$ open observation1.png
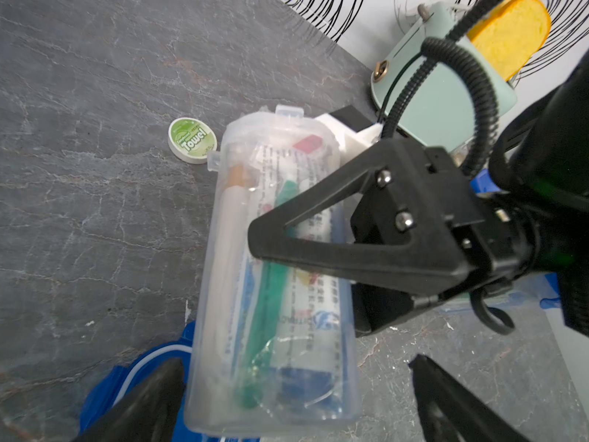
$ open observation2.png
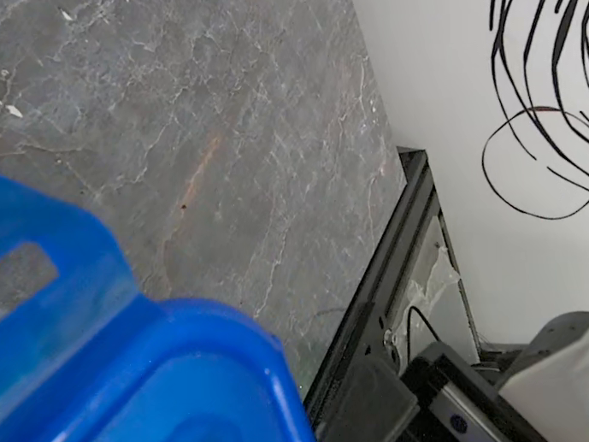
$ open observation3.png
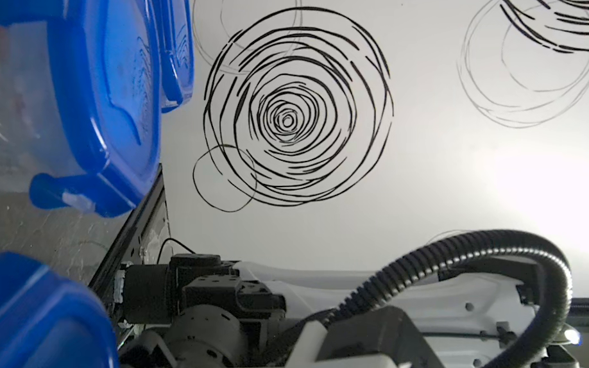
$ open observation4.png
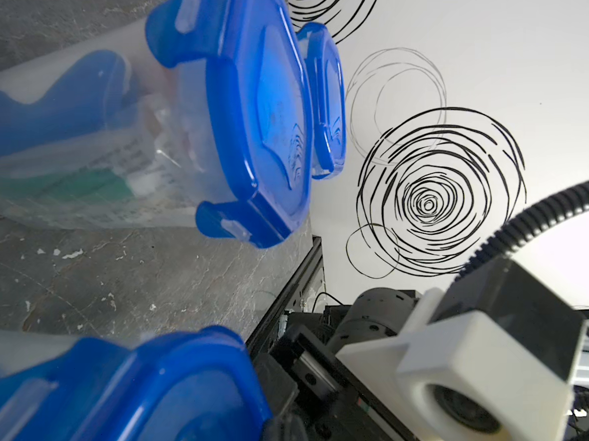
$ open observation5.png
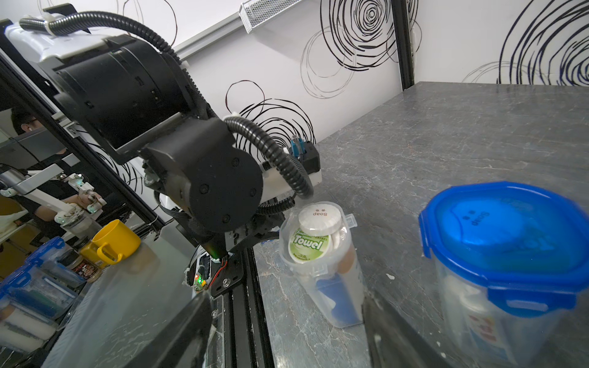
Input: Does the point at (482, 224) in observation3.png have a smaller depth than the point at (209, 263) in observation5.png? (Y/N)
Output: N
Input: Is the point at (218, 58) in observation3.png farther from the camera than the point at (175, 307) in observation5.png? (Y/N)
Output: Y
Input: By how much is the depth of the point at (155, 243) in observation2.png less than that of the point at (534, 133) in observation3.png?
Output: 0.527 meters
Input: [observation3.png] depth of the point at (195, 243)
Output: 0.815 meters
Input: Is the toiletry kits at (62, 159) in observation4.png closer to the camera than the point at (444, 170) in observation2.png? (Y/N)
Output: Y
